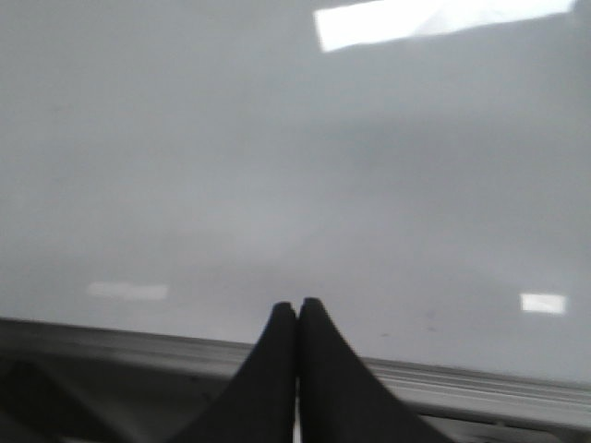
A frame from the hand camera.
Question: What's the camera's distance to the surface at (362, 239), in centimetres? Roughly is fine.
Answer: 23

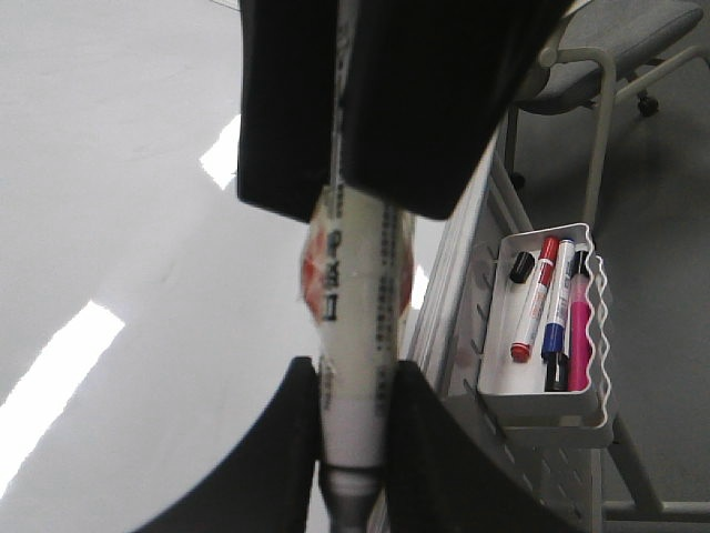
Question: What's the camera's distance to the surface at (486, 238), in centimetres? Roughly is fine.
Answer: 55

